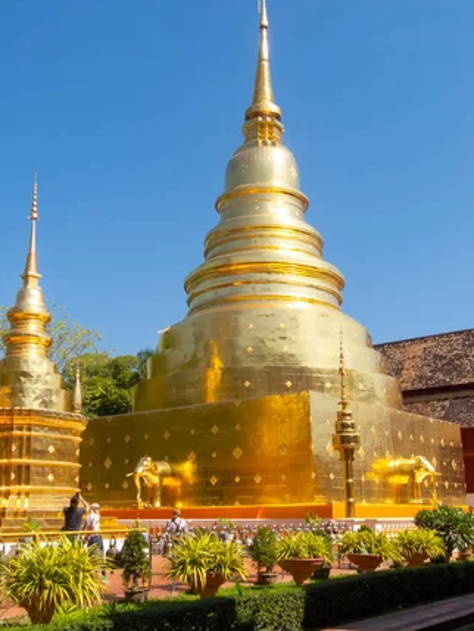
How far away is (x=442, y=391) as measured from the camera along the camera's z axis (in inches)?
1331

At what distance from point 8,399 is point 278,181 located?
13167 mm

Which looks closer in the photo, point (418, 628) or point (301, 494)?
point (418, 628)

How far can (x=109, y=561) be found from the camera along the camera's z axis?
371 inches

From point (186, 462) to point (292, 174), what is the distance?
11.6 meters

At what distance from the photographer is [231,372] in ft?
77.4

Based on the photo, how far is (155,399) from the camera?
2496 cm

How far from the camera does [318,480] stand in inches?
806

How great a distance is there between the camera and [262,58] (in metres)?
31.1

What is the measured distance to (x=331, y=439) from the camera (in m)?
20.8

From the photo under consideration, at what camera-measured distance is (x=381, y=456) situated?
2244 cm

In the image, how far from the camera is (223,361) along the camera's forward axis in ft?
78.7

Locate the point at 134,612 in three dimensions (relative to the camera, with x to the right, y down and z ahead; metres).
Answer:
(-0.92, 2.69, 7.22)

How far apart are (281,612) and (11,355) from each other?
538 inches

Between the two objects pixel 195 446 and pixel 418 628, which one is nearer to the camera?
pixel 418 628

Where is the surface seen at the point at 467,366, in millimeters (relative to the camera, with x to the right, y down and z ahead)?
(9647, 2160, 33737)

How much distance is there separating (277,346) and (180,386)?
3267 mm

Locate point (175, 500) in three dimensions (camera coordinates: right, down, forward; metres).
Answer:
(-1.72, 5.22, 22.57)

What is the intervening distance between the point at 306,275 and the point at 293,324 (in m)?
2.75

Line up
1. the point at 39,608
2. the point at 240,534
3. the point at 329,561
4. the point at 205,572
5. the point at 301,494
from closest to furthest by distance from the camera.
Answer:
the point at 39,608 → the point at 205,572 → the point at 329,561 → the point at 240,534 → the point at 301,494

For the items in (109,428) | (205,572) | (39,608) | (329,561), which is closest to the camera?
(39,608)

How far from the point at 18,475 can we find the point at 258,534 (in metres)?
7.90

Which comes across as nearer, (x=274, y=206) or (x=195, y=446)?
(x=195, y=446)
